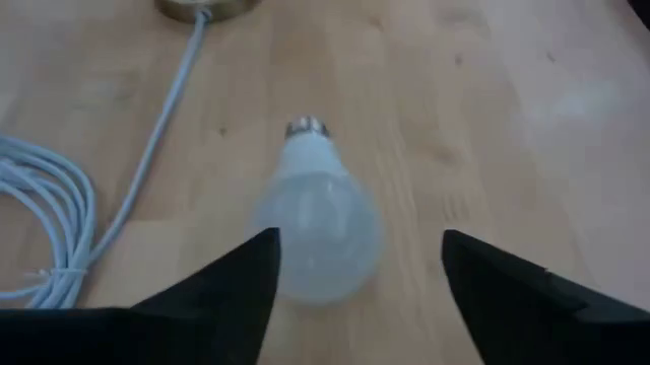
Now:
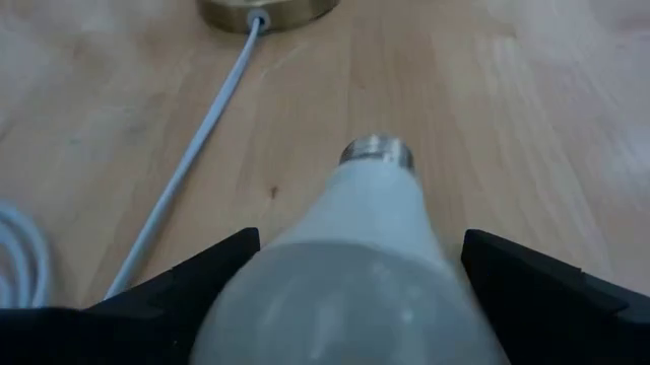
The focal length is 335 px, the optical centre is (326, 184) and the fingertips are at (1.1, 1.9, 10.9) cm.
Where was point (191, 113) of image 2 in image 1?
[160, 84]
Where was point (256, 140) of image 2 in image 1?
[209, 100]
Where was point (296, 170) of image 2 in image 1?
[236, 118]
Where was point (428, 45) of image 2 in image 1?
[323, 33]
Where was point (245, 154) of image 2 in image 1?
[203, 110]
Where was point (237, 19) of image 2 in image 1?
[186, 14]
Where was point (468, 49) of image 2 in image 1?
[349, 36]
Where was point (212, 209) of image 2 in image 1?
[186, 144]
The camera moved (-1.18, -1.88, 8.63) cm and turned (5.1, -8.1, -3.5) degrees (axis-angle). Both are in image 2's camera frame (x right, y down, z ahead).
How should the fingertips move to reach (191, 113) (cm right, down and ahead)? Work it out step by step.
Same point in image 1: (160, 84)
Lens distortion: small
Corrected for the turn = (160, 84) rotated by (-5.1, 8.1, 3.5) degrees = (223, 113)
Parallax in x = 223 - 191 = 32 px
Pixels from centre = 223 - 326 = -103 px
Depth = (focal length * move right - pixels from centre * move ahead) / parallax = (335 * (-1.18) - (-103) * 8.63) / 32 = (-395.3 - (-888.89)) / 32 = 493.59 / 32 = 15.4 cm
Right of the camera = (x - centre x) * depth / focal length = (191 - 326) * 15.4 / 335 = -6.2 cm
Down from the camera = (y - centre y) * depth / focal length = (113 - 184) * 15.4 / 335 = -3.3 cm
From the fingertips = (right, down, depth) - fingertips = (-6.2, -3.3, 15.4) - (1.1, 1.9, 10.9) = (-7.3, -5.2, 4.5) cm
Between the fingers? no
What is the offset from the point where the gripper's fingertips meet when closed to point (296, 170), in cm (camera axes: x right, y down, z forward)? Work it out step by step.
Same point in image 1: (236, 118)
Lens distortion: small
Corrected for the turn = (236, 118) rotated by (-5.1, 8.1, 3.5) degrees = (289, 146)
Parallax in y = 146 - 170 = -24 px
Pixels from centre = 146 - 184 = -38 px
Depth = (focal length * move down - pixels from centre * move ahead) / parallax = (335 * (-1.88) - (-38) * 8.63) / (-24) = (-629.8 - (-327.94)) / (-24) = -301.86 / (-24) = 12.6 cm
Right of the camera = (x - centre x) * depth / focal length = (296 - 326) * 12.6 / 335 = -1.1 cm
Down from the camera = (y - centre y) * depth / focal length = (170 - 184) * 12.6 / 335 = -0.5 cm
From the fingertips = (right, down, depth) - fingertips = (-1.1, -0.5, 12.6) - (1.1, 1.9, 10.9) = (-2.2, -2.4, 1.7) cm
Between the fingers? no
